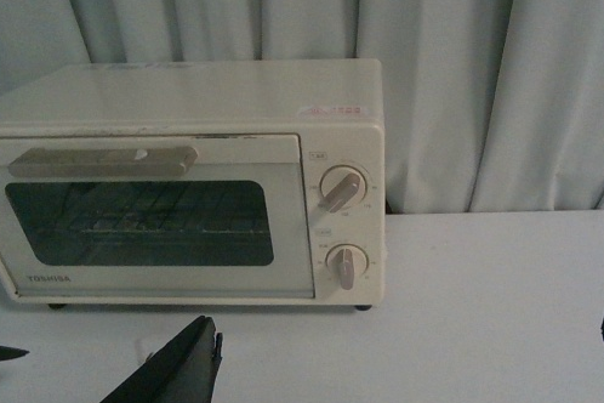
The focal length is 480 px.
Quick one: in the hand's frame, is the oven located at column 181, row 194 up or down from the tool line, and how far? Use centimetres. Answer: 12.0 down
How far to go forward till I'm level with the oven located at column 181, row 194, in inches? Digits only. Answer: 11.1
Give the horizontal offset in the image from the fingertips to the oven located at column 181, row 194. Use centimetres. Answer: 15.1 left
